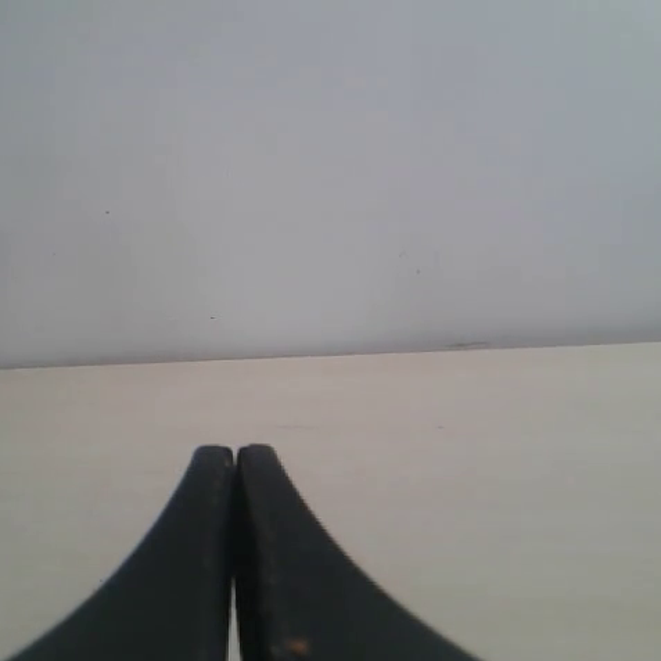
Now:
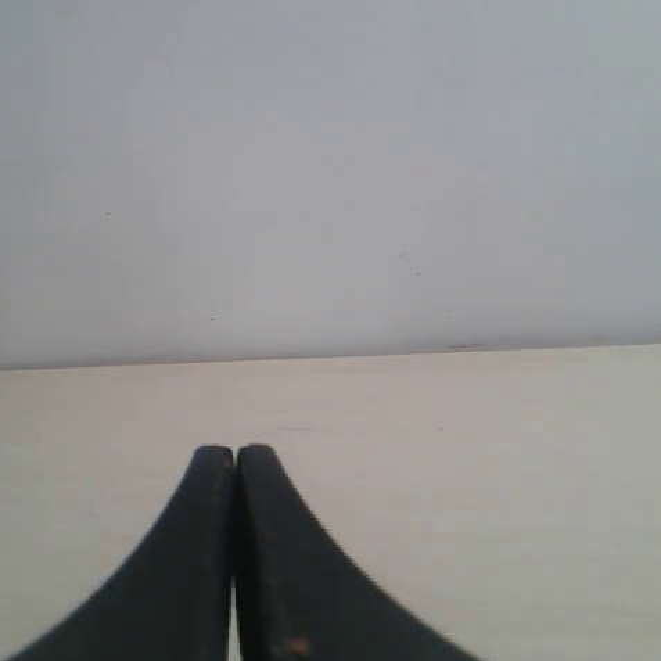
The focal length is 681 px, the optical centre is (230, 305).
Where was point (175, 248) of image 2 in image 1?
[174, 247]
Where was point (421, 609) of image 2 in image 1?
[421, 607]
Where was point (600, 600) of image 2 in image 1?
[599, 599]
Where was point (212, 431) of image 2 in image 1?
[212, 430]
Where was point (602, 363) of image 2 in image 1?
[601, 361]
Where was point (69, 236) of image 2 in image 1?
[69, 235]
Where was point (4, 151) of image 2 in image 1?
[3, 151]
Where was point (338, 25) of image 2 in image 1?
[337, 24]
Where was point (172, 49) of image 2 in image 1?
[171, 48]
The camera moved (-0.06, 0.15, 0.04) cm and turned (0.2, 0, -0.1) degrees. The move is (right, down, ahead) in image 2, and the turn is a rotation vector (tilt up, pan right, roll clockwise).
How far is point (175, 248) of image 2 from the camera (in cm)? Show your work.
Same point in image 1: (174, 247)
Lens distortion: small
Without the rotation = (174, 247) rotated by (-0.2, 0, 0.1) degrees = (174, 249)
Parallax in x = 174 - 175 = -1 px, too small to triangulate
Depth ≈ 69.1 cm
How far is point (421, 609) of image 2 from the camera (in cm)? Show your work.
Same point in image 1: (421, 607)
Lens distortion: small
Without the rotation = (421, 607) rotated by (-0.2, 0, 0.1) degrees = (421, 610)
Parallax in y = 610 - 609 = 1 px, too small to triangulate
Depth ≈ 39.3 cm
